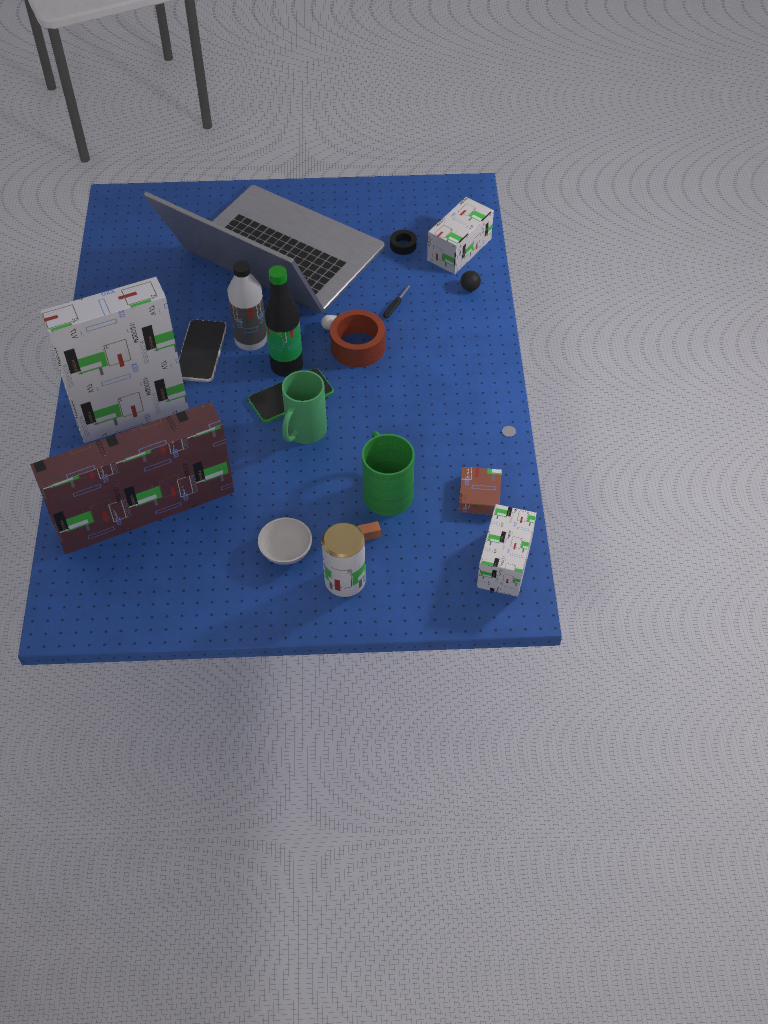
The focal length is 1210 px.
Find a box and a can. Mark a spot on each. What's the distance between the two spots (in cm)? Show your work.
Box: at (506, 550), depth ≈ 191.0 cm
Can: at (344, 559), depth ≈ 185.2 cm
Gap across the image ≈ 25.3 cm
Depth gap = 191.0 − 185.2 = 5.8 cm
Straight-line distance = √(gap across the image² + depth gap²) = √(25.3² + 5.8²) = 26.0 cm
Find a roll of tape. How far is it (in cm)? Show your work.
Pixel: (357, 351)
Edges: (330, 339), (384, 339)
Size in the image = 384 − 330 = 54 px
True size ≈ 9.8 cm
Distance from the camera = focal length × true size ÷ size in the image = 1210 × 9.8 ÷ 54 = 219.6 cm
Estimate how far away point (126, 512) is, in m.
1.98
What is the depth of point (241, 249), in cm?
220.8
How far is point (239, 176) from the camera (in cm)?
352.6
